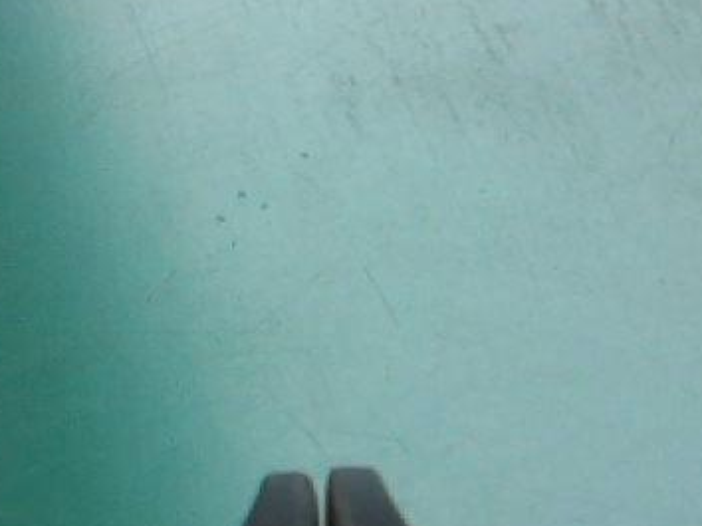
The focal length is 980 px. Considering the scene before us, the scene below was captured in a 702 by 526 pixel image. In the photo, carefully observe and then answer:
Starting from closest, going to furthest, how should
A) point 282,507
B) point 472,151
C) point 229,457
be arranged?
1. point 282,507
2. point 229,457
3. point 472,151

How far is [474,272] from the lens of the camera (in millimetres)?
339

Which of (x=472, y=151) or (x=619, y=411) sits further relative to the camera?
(x=472, y=151)

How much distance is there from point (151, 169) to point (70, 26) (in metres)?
0.093

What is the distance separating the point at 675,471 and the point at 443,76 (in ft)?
0.583

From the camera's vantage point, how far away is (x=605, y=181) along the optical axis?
359mm

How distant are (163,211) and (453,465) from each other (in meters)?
0.143

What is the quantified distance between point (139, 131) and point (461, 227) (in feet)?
0.434

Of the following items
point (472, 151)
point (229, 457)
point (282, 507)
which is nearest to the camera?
point (282, 507)

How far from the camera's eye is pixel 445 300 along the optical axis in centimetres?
33.2

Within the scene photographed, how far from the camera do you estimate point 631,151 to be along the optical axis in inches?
14.44

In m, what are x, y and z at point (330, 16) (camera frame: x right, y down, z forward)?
(-0.009, -0.104, 0.417)

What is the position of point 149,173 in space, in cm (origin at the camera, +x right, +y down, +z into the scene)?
(-7.7, -3.4, 37.1)

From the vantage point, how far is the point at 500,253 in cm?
34.3

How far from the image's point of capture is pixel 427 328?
12.86 inches

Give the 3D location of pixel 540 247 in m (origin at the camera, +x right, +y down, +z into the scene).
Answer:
(0.066, -0.005, 0.344)

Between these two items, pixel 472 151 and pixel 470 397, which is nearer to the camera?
pixel 470 397

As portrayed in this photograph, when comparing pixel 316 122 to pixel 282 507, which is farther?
pixel 316 122

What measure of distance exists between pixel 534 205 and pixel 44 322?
0.581 feet

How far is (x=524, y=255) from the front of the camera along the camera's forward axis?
1.123ft

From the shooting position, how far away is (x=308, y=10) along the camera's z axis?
41.9 centimetres

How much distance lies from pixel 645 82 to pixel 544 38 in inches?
1.75

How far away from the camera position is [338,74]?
15.61 inches
